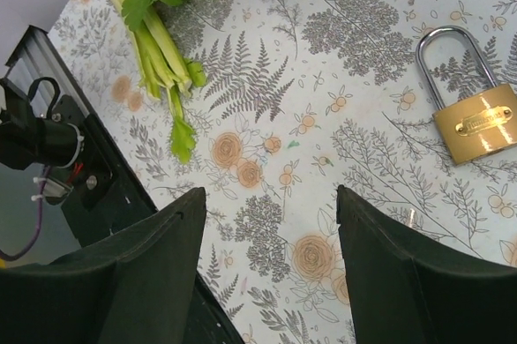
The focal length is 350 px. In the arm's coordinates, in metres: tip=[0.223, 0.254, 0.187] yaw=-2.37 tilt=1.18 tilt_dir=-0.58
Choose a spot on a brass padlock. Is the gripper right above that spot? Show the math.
Brass padlock: pixel (488, 122)
Spot straight below the gripper: (368, 216)
Gap right in the image ≈ 0.096 m
Gap up in the image ≈ 0.064 m
Image right, in the arm's axes = (cos(yaw), sin(yaw)) = (cos(-2.37), sin(-2.37)) = (-0.717, -0.697)
Image up, in the arm's axes = (-sin(yaw), cos(yaw)) = (0.697, -0.717)
Move = gap right · image right + gap up · image up = 0.096 · (-0.717, -0.697) + 0.064 · (0.697, -0.717) = (-0.024, -0.113) m
Target = tip + move = (0.223, 0.254) + (-0.024, -0.113) = (0.199, 0.141) m
Length of the move = √((-0.024)² + (-0.113)²) = 0.116 m
Lined up (within 0.02 m)? 0.116 ≥ 0.02, so no
